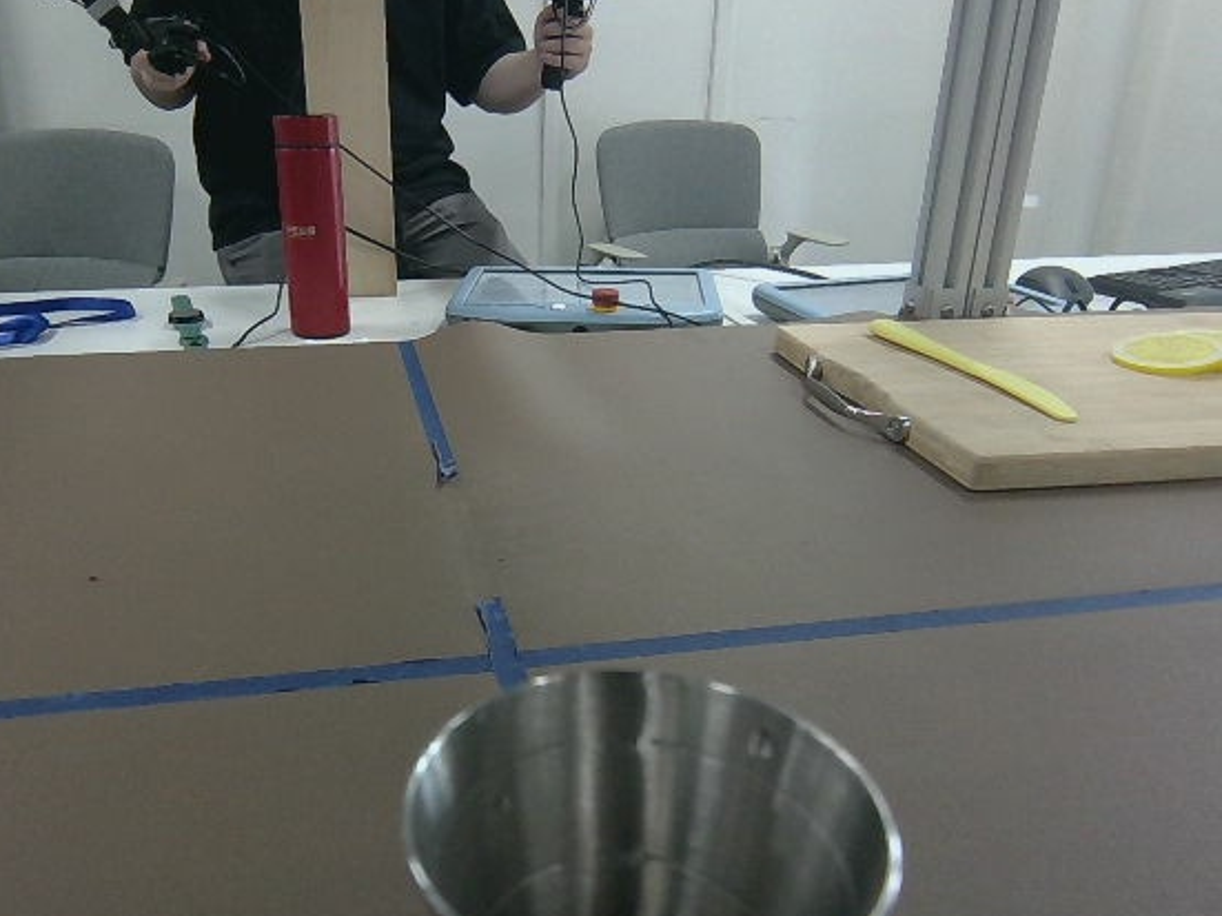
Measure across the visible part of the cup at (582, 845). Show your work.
Actual size ≈ 4.9 cm
Edges: (404, 845), (899, 845)
Size in the image = 899 - 404 = 495 px
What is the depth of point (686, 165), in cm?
241.3
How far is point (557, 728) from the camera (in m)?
0.126
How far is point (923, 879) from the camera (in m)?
0.252
